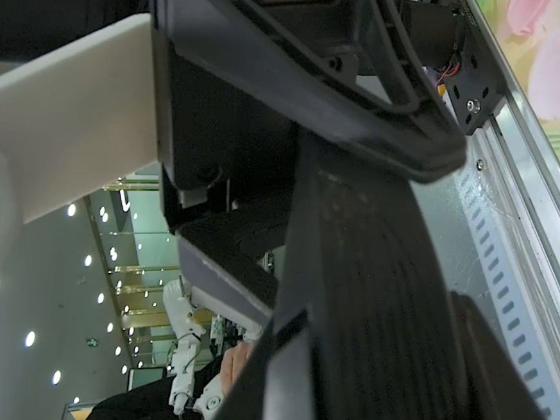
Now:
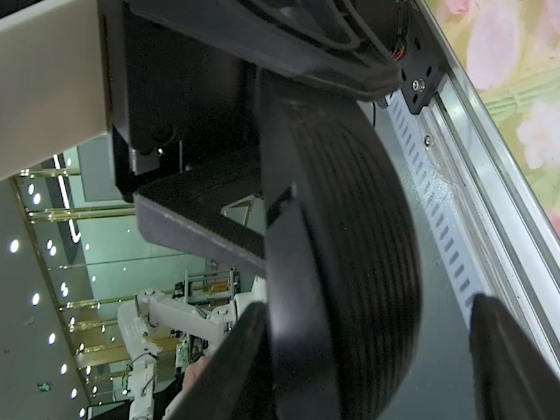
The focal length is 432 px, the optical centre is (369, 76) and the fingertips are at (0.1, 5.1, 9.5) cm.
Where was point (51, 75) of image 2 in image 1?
[98, 109]
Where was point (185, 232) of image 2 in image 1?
[222, 284]
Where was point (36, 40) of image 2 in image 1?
[86, 73]
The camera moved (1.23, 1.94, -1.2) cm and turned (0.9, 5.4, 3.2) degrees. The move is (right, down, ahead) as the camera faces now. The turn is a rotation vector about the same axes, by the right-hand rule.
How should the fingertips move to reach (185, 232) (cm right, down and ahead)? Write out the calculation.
Match in image 1: (222, 284)
Lens distortion: small
Corrected for the turn = (222, 284) rotated by (-0.9, -5.4, -3.2) degrees = (186, 310)
Parallax in y = 310 − 232 = 78 px
Pixels from centre = 310 − 76 = 234 px
Depth = (focal length × move down − pixels from centre × move ahead) ÷ parallax = (432 × 1.94 − 234 × (-1.2)) ÷ 78 = (838.08 − (-280.8)) ÷ 78 = 1118.88 ÷ 78 = 14.3 cm
Right of the camera ≈ -6.2 cm
Down from the camera ≈ 4.9 cm
From the fingertips = (right, down, depth) − fingertips = (-6.2, 4.9, 14.3) − (0.1, 5.1, 9.5) = (-6.3, -0.2, 4.8) cm
Is that point where the fingertips would close? no
